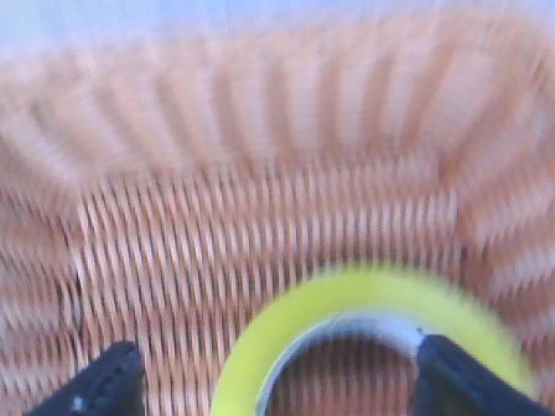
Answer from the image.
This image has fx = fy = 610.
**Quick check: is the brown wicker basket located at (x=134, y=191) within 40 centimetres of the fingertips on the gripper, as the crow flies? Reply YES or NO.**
YES

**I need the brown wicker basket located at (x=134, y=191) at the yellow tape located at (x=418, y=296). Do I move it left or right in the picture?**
right

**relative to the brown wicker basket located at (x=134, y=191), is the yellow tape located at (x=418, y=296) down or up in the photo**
down

